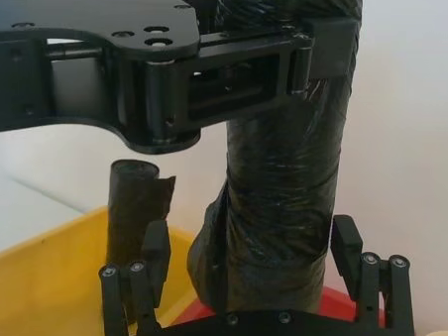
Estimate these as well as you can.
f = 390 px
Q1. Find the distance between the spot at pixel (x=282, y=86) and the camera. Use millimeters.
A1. Approximately 114 millimeters.

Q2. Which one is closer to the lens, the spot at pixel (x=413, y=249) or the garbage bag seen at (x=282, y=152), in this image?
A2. The garbage bag seen at (x=282, y=152).

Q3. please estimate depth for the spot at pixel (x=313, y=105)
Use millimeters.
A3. Approximately 129 millimeters.

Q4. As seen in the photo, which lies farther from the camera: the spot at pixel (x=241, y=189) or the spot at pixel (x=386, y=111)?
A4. The spot at pixel (x=386, y=111).

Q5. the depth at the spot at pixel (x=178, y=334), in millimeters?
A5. Approximately 95 millimeters.

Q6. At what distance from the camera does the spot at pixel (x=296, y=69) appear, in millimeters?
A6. Approximately 114 millimeters.

